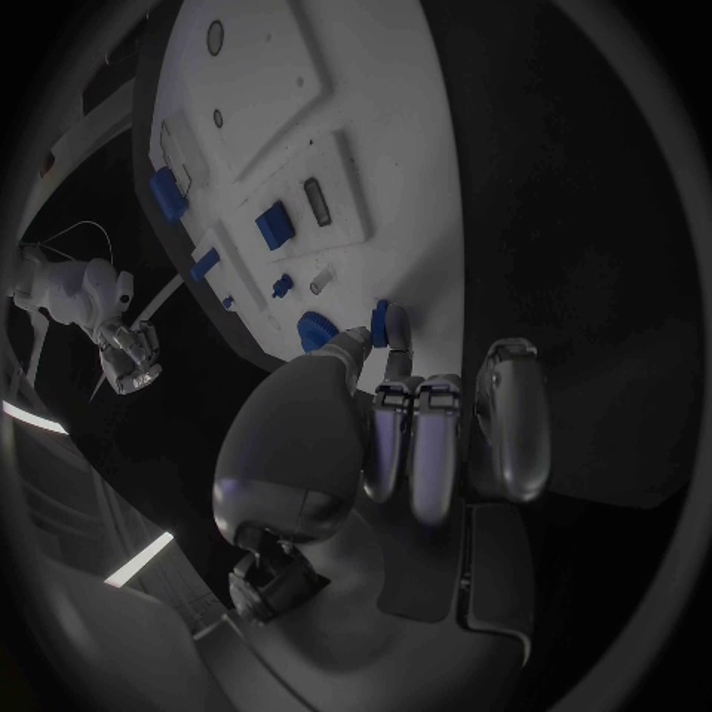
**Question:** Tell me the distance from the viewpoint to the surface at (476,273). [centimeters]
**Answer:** I'd say 9.8 cm.

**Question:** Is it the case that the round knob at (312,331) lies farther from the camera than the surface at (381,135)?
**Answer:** yes

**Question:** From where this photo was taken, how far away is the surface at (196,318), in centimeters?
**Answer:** It's roughly 115.9 cm from the lens.

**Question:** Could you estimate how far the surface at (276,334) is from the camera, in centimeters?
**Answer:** 30.9 cm from the camera.

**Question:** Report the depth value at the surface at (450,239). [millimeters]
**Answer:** Estimated at 89 mm.

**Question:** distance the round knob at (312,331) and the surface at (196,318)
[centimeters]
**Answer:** Roughly 147.7 cm in a straight line.

